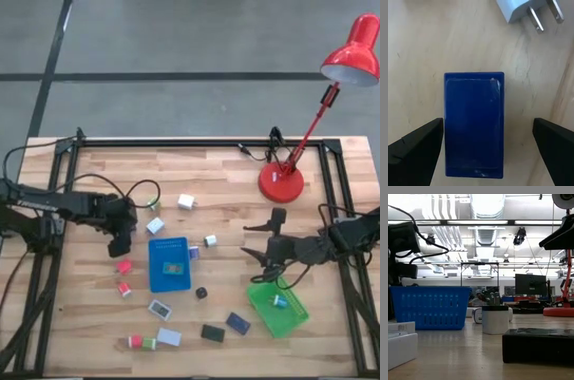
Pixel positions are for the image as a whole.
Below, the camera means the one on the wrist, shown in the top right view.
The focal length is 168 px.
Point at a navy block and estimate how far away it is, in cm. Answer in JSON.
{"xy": [474, 124], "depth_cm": 9.3}
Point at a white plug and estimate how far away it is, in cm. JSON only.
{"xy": [522, 10], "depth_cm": 9.1}
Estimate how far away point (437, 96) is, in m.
0.111
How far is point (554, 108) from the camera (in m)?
0.108
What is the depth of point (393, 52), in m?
0.110
